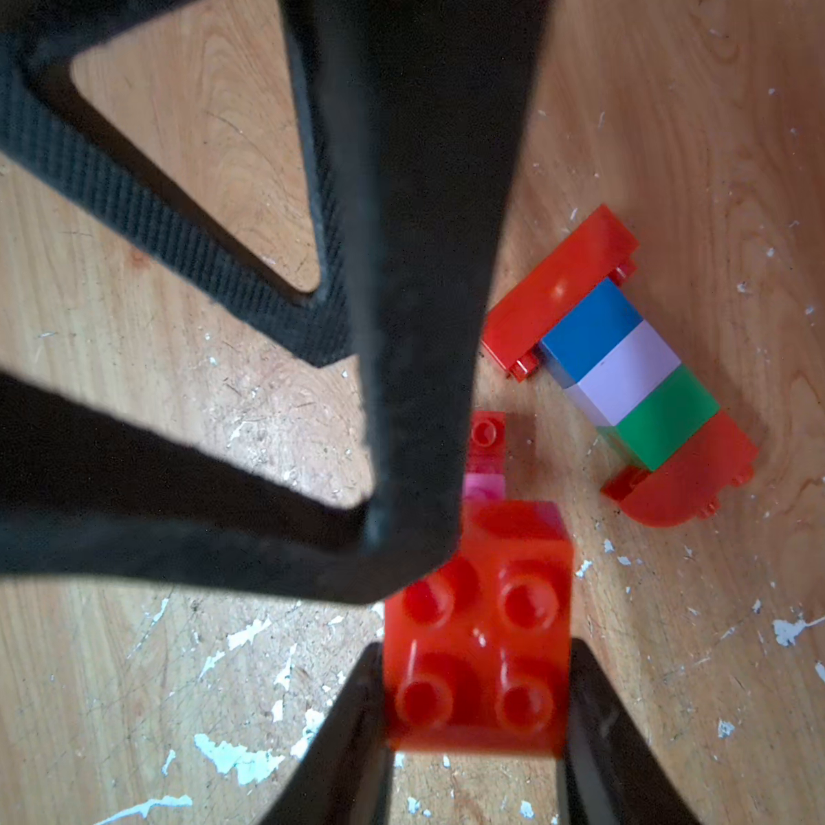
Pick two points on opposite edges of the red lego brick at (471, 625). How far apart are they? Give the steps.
Actual size: about 2.9 cm
Edge pixels: (384, 622), (569, 629)
Size in the image = sqrt((569 - 384)^2 + (629 - 622)^2) = 185 px
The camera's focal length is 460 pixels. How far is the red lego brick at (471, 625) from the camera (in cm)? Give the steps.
Depth = focal length * actual size / size in the image = 460 * 2.9 / 185 = 7.2 cm
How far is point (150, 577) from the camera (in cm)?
4.3
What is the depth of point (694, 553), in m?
0.19
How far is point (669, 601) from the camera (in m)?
0.19
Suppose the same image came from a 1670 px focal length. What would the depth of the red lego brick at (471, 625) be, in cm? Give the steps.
Depth = focal length * actual size / size in the image = 1670 * 2.9 / 185 = 26.2 cm
